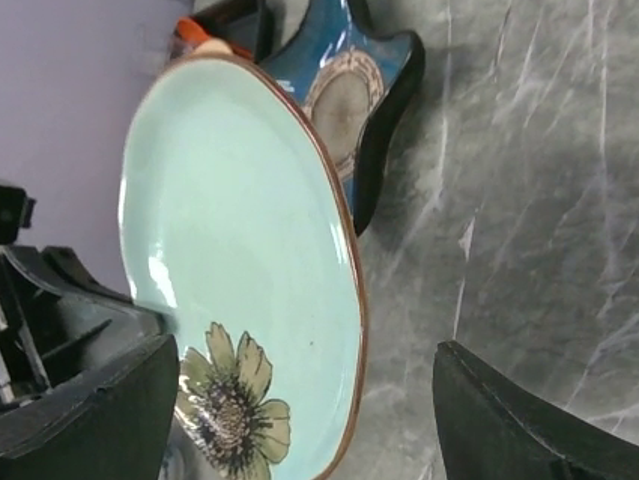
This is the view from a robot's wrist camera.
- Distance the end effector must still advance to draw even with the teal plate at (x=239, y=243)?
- 10.3 cm.
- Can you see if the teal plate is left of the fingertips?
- Yep.
